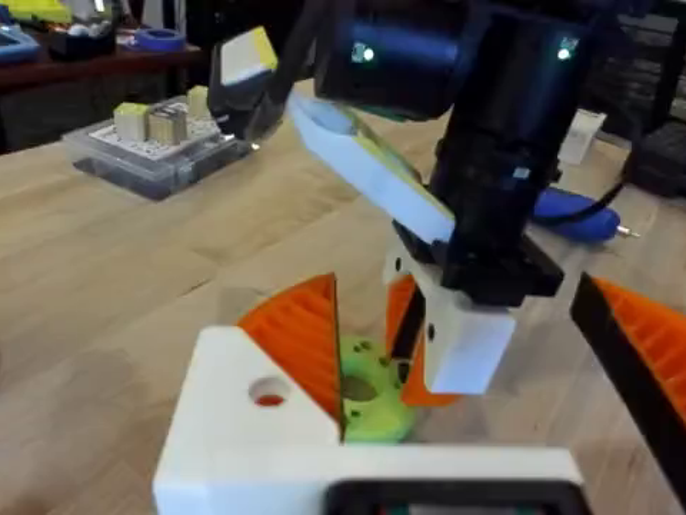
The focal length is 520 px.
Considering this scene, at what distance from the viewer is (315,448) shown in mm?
92

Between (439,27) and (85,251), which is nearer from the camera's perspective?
(439,27)

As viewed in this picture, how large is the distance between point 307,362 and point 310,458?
31mm

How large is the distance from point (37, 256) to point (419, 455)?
17.27 inches

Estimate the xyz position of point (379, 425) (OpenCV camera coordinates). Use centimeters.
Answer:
(2.3, 10.4, 32.2)

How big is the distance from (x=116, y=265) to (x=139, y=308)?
61 mm

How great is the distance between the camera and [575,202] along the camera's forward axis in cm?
58.4

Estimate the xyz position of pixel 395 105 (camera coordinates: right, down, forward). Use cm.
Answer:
(2.2, -6.6, 22.6)

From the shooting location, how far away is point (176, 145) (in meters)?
0.557

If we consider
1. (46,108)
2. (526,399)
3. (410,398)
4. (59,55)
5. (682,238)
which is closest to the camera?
(410,398)

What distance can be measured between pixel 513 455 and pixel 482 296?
169mm

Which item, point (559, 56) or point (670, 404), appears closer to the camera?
point (670, 404)

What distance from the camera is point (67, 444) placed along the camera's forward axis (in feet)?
0.987

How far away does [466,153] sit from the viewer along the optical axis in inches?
9.86

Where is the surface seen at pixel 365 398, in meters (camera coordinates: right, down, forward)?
(0.015, 0.095, 0.351)

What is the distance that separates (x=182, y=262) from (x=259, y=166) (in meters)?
0.212

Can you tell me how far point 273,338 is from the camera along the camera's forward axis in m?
0.125

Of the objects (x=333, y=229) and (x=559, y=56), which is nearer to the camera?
(x=559, y=56)

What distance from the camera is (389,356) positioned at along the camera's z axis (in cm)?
36.4

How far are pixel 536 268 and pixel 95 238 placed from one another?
1.249 ft

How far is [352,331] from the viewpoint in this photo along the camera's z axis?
0.413m

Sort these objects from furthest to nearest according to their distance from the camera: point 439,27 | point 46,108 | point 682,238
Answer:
point 46,108
point 682,238
point 439,27

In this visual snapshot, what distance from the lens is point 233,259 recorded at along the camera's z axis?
0.469 m
